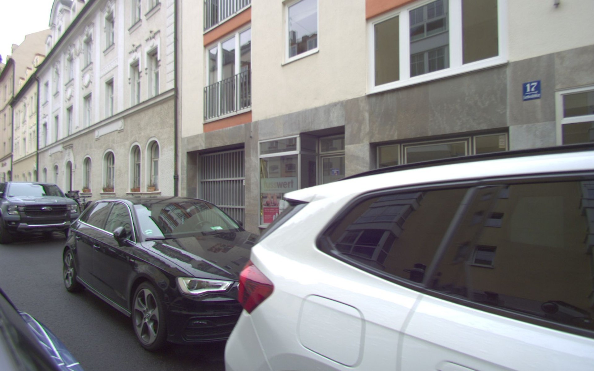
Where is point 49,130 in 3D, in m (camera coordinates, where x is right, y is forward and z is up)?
(-18.47, 23.43, 4.02)

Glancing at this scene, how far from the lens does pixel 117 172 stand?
1412cm

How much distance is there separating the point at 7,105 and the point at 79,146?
30.9m

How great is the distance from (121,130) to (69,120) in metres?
9.57

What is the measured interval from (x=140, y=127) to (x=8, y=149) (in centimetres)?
3787

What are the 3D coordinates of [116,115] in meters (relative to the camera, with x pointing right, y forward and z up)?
(-7.90, 13.89, 3.03)

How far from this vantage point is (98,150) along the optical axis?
15.9 meters

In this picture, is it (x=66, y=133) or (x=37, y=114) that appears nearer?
(x=66, y=133)

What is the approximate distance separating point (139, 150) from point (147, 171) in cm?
104

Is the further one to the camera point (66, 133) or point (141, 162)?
point (66, 133)

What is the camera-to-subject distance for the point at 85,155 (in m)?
17.3

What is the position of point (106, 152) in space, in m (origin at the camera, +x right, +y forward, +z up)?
(-9.20, 15.25, 1.55)

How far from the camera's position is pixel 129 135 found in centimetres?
1321

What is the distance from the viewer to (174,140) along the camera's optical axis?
10743mm

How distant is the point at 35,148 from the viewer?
27076 millimetres

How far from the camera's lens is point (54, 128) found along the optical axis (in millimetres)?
22238

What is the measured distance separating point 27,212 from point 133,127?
17.3 feet

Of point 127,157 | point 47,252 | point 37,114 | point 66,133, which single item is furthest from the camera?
point 37,114

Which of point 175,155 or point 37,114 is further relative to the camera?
point 37,114

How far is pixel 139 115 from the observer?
12699 millimetres

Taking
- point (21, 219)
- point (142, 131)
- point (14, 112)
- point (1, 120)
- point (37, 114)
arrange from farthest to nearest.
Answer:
1. point (1, 120)
2. point (14, 112)
3. point (37, 114)
4. point (142, 131)
5. point (21, 219)

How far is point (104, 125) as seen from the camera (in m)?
15.3

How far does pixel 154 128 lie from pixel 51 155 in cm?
1665
